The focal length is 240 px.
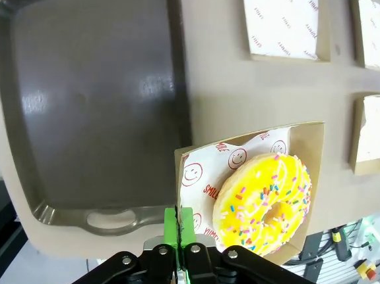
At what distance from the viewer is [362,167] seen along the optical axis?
0.37 m

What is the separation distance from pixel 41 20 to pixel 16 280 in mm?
2333

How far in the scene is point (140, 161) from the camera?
34.6 centimetres

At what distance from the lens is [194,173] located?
147 mm

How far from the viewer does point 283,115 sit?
1.128 ft

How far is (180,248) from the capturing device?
0.11m

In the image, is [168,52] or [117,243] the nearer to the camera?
[168,52]

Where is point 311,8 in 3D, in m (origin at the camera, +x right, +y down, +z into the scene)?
(0.189, -0.208, 0.296)

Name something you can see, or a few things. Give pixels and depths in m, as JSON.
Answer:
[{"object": "yellow donut", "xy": [245, 194], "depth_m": 0.155}, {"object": "carried box", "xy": [307, 144], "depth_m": 0.176}]

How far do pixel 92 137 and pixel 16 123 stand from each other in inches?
5.32

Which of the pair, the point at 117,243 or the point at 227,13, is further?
the point at 117,243

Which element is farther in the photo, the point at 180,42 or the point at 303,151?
the point at 180,42

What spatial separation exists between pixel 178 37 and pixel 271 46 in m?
0.13

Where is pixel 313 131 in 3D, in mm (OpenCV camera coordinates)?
(97, -8, 170)

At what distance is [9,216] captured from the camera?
88.3 cm

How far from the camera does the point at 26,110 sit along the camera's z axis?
31.0cm

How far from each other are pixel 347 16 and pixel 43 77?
498mm

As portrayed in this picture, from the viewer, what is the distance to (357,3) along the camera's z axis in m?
0.27
